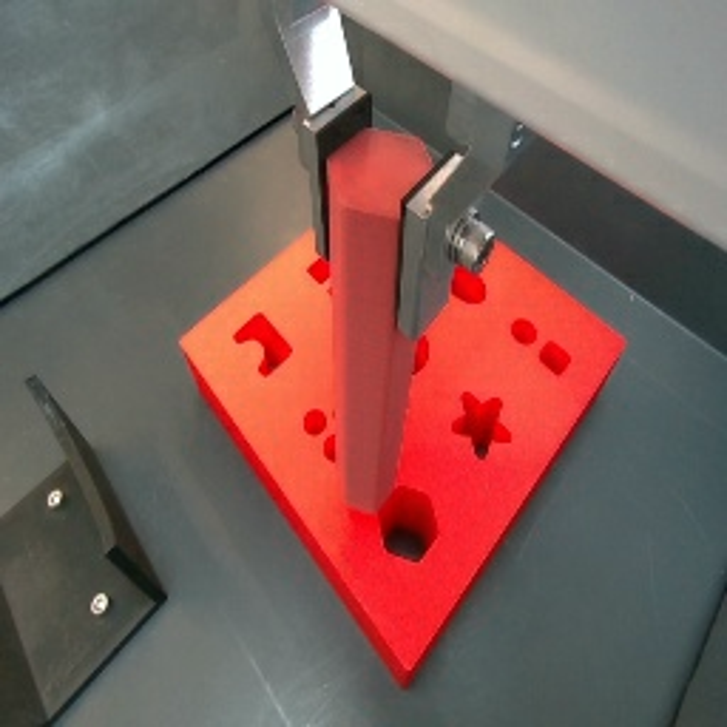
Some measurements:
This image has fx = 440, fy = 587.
Prompt: Tell me the distance from the viewpoint to the rod at pixel (364, 342). Tell me briefly.
Response: I'd estimate 5.9in.

Prompt: How far would I have to move to get from the red block at pixel (526, 427) to the rod at pixel (364, 342) in a straight line? Tell me briefly.
Response: Straight line: 6.7in.

Prompt: How far into the scene is the spot at pixel (364, 328), counting from the camera? Tell me briefly.
Response: Approximately 5.7in.

